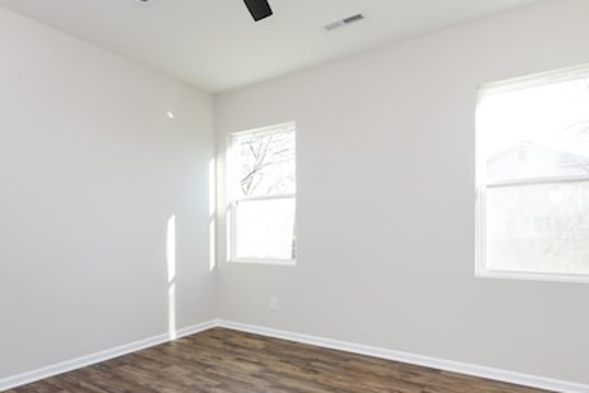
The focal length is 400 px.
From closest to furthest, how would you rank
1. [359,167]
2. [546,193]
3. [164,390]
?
[164,390] < [546,193] < [359,167]

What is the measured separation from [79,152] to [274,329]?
8.67 feet

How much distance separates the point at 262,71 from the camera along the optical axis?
429cm

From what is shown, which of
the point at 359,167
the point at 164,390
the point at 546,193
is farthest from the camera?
the point at 359,167

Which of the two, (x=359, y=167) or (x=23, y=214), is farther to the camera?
(x=359, y=167)

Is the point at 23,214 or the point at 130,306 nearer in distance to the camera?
the point at 23,214

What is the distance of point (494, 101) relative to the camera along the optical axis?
356cm

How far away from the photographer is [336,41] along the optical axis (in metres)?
3.73

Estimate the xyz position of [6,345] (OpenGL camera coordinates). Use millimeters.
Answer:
(-2144, -1107, -2633)

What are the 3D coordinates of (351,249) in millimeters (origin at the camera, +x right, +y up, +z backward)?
(507, -517, -3938)

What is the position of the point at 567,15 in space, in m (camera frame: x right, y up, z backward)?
(1.85, 1.23, -3.28)

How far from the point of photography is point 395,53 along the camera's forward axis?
3.85 m

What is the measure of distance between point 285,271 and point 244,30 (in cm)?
235

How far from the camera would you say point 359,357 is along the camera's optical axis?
370 cm

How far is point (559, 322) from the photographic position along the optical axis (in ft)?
10.2

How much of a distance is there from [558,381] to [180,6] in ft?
12.5

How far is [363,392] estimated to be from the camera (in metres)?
2.90

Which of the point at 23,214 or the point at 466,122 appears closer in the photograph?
the point at 23,214

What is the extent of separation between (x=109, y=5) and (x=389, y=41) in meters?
2.32

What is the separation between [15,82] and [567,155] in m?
4.08

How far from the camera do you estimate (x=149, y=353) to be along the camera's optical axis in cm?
355

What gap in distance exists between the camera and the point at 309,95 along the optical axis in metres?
4.28

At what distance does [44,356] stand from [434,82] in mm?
3891
